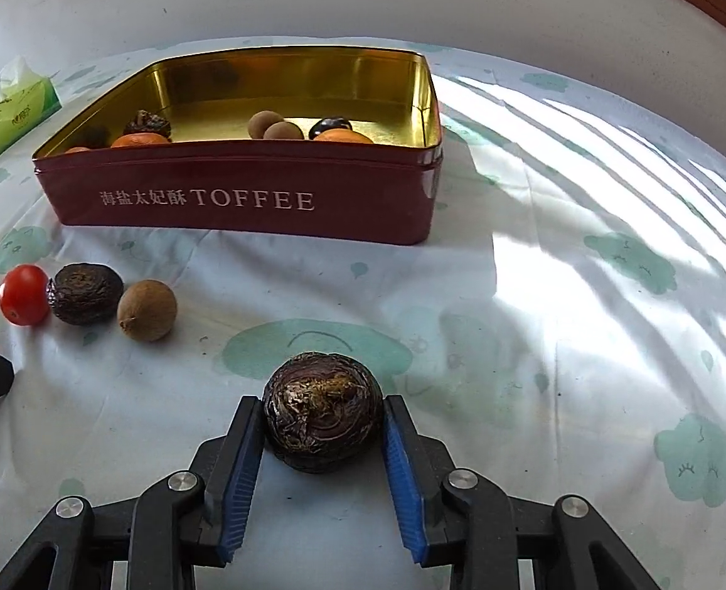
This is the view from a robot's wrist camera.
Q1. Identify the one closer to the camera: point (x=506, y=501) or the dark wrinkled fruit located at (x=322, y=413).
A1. Point (x=506, y=501).

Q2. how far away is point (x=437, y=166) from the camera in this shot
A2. 15.7 centimetres.

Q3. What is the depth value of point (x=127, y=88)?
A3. 23.7 centimetres.

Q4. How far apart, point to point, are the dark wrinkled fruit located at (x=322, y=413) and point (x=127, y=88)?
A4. 29.9 centimetres.

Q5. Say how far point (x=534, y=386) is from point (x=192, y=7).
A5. 80.7 centimetres.

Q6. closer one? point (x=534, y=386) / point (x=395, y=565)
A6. Point (x=395, y=565).

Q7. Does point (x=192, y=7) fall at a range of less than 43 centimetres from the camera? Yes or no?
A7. No.

